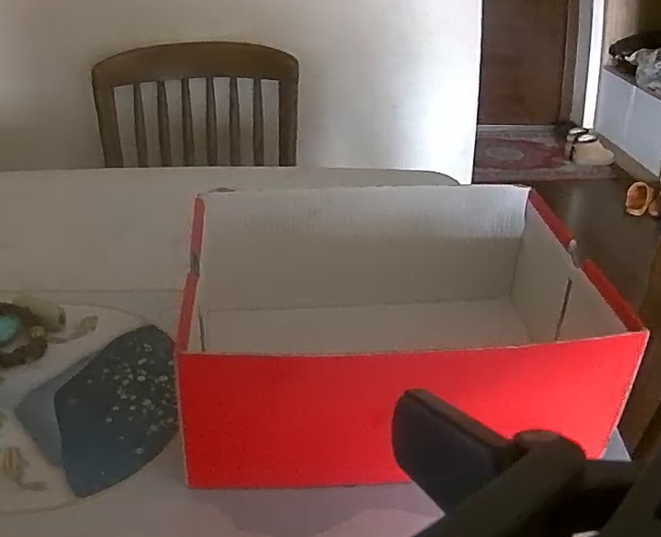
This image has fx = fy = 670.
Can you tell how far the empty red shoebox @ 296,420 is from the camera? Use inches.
14.8 inches
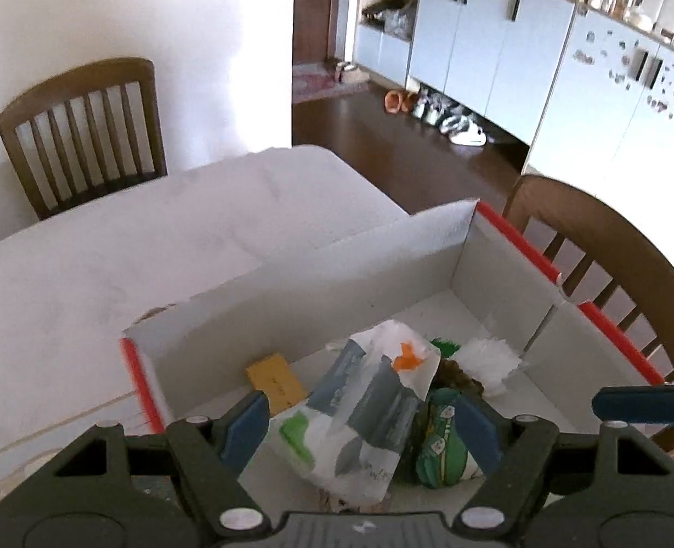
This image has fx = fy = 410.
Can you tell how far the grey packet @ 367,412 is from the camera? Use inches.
8.8 inches
